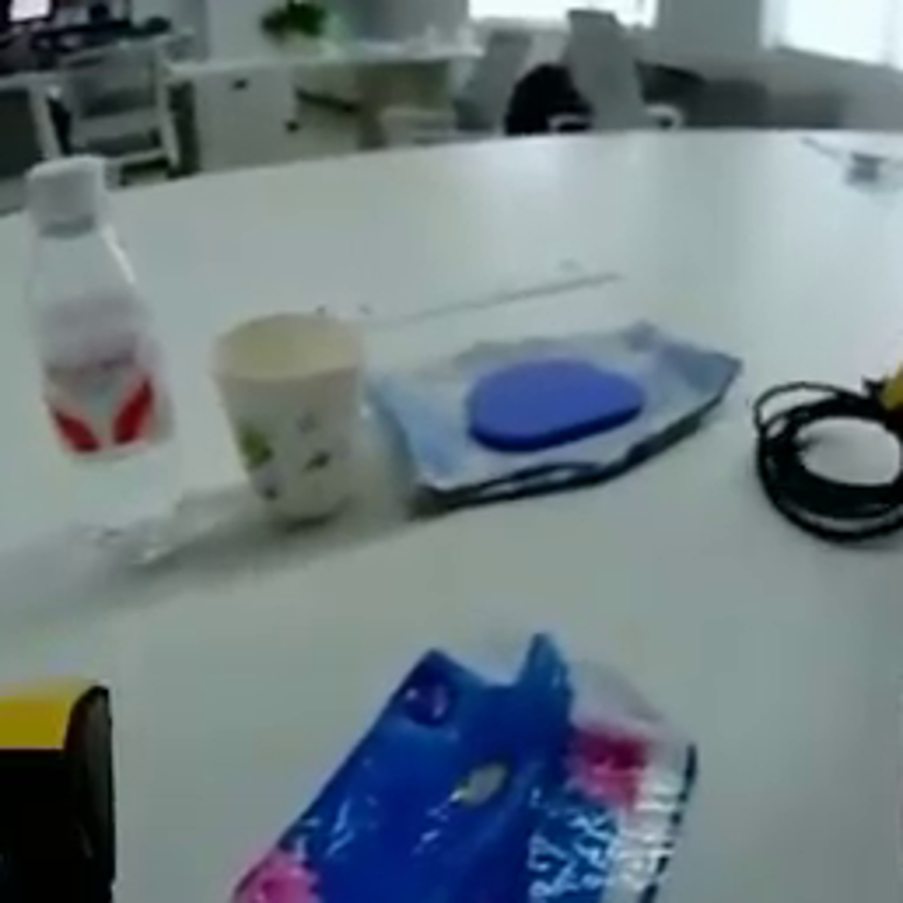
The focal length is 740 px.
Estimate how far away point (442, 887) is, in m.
0.17
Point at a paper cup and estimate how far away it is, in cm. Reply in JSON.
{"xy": [309, 439], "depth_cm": 31.5}
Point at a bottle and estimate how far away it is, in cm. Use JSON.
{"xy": [99, 351], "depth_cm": 25.7}
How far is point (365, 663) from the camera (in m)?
0.27
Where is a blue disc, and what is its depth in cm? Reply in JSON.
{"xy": [547, 404], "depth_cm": 41.7}
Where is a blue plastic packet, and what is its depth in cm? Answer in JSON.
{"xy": [463, 880], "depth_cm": 17.3}
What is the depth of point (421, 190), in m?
0.88
